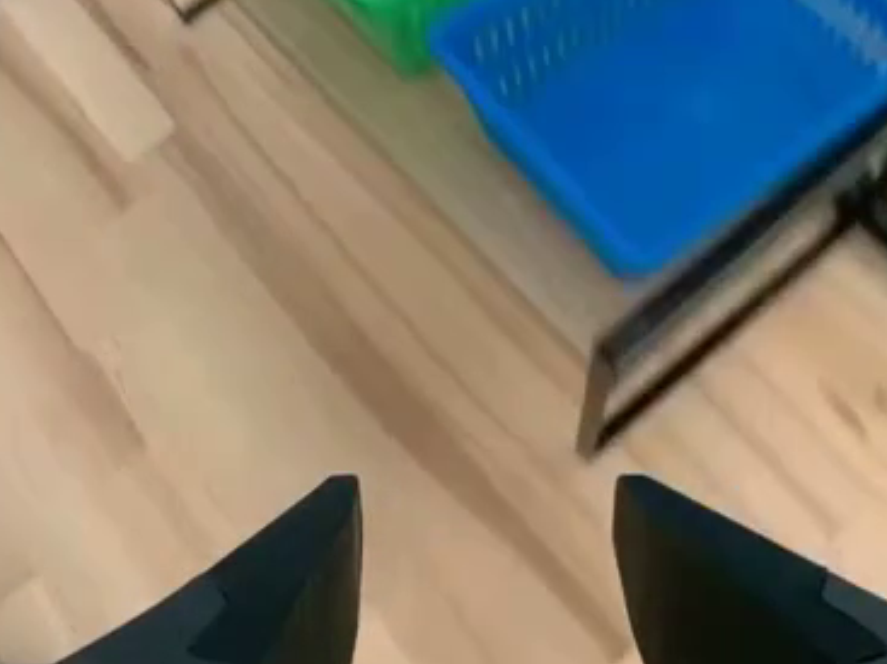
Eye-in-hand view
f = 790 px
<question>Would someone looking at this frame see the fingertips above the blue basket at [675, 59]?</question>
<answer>no</answer>
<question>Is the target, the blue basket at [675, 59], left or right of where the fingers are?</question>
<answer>right</answer>
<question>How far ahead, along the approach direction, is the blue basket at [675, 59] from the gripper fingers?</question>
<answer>9.0 inches</answer>
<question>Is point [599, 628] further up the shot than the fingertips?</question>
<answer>no</answer>
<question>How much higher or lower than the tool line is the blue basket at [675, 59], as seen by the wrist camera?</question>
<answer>2.5 inches up</answer>
